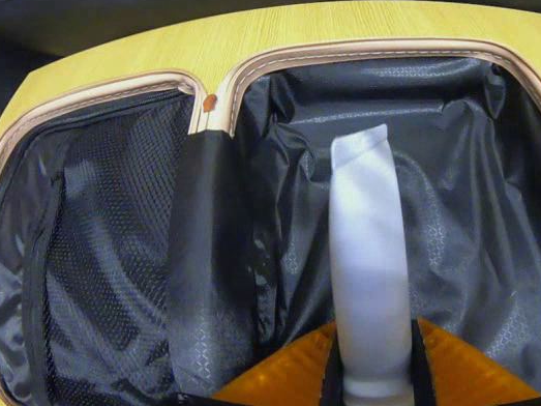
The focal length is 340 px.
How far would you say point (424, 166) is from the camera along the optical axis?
218 millimetres

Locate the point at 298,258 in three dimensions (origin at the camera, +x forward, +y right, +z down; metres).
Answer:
(0.207, 0.017, 0.039)

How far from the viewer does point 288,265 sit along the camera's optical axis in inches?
8.12

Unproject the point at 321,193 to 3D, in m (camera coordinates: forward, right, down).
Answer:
(0.224, 0.034, -0.008)

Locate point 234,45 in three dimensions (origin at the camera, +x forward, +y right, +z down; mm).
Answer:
(346, -55, -202)

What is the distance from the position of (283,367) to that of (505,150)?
0.757ft

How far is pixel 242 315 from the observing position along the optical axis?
0.537 ft

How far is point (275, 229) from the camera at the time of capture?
21.5cm

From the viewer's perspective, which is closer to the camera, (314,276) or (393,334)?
(393,334)

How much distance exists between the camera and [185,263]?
0.513ft

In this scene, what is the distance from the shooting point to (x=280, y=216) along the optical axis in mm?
219

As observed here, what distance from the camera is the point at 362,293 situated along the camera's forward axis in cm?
11.0

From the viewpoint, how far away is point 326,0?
0.36 metres

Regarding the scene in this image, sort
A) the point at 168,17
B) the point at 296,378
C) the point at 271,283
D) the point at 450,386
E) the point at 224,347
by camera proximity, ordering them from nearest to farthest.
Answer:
the point at 450,386 < the point at 296,378 < the point at 224,347 < the point at 271,283 < the point at 168,17

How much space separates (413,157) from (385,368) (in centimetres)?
17.5

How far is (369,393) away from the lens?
99 mm

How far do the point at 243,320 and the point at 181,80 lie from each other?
216 mm

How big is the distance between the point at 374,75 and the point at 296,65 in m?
0.06

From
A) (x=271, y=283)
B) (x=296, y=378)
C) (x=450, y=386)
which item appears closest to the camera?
(x=450, y=386)

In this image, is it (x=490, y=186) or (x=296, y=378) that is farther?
(x=490, y=186)

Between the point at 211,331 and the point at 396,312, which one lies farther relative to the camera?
the point at 211,331

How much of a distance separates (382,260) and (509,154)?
0.18 metres

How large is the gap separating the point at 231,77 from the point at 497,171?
209mm
